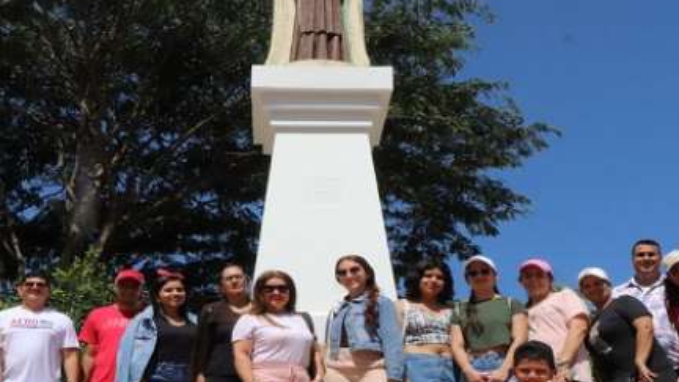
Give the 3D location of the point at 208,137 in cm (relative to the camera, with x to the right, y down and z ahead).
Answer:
(-237, -96, 1565)

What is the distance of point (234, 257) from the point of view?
15.9m

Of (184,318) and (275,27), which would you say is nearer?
(184,318)

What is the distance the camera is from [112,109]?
1538 centimetres

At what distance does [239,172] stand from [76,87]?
10.4 feet

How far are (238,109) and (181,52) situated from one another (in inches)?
53.6

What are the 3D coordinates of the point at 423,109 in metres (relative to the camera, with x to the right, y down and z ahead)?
(1.38, -1.34, 14.47)

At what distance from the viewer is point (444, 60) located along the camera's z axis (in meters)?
14.7

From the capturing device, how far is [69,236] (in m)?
14.0

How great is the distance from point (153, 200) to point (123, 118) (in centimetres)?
158

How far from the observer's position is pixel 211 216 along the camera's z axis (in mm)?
15972

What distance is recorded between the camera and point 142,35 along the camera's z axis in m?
14.7

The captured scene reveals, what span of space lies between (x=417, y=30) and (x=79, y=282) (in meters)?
7.19

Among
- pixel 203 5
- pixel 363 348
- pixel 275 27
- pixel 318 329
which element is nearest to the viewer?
pixel 363 348

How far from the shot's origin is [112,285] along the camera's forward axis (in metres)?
11.2

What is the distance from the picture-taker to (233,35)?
13502mm

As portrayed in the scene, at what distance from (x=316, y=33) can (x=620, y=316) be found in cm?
338

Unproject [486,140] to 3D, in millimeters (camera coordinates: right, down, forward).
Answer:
(2549, -868, 15257)

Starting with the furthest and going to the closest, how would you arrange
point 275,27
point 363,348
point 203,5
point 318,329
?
point 203,5, point 275,27, point 318,329, point 363,348

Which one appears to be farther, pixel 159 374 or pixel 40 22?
pixel 40 22

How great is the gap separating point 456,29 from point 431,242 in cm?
372

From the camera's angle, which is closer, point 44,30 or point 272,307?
point 272,307

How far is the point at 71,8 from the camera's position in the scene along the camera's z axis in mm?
13827
